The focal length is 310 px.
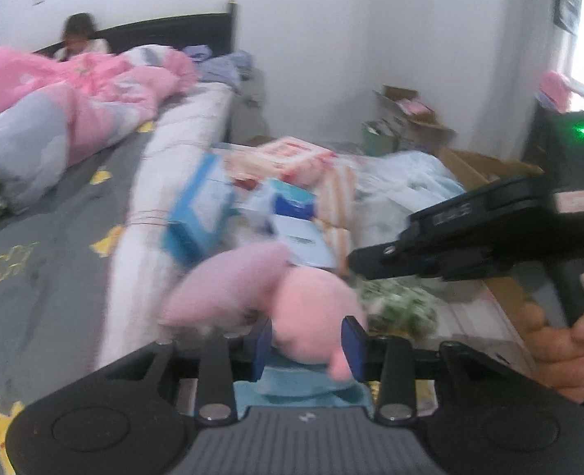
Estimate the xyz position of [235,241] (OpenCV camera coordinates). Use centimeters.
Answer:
(-6.8, 0.5, 36.6)

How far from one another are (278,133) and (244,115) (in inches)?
10.23

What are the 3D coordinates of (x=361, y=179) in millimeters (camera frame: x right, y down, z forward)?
(98, -84, 423)

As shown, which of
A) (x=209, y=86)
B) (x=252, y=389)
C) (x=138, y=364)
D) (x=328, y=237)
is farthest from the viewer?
(x=209, y=86)

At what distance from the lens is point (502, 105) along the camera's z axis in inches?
52.22

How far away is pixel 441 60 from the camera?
60.71 inches

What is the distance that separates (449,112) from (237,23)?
140.2 centimetres

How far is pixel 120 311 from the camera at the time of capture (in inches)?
8.33

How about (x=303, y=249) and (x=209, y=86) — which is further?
(x=209, y=86)

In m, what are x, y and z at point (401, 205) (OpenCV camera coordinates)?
(0.127, -0.038, 0.339)

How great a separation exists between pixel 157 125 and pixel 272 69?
127.9 centimetres

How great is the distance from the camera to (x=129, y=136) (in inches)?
23.89

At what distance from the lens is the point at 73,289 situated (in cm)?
22.8

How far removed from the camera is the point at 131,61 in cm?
80.6

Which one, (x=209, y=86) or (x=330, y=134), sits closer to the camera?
(x=209, y=86)

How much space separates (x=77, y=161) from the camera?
498mm

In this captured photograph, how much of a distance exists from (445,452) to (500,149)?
1.949 meters

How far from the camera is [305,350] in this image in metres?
0.222

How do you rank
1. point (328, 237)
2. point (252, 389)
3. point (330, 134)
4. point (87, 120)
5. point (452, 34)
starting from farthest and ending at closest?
point (330, 134) > point (452, 34) > point (87, 120) > point (328, 237) > point (252, 389)

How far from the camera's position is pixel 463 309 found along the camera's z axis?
0.331 metres

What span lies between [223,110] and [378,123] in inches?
48.91

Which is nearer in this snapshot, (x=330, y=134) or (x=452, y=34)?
(x=452, y=34)

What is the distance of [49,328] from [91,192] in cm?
28.3
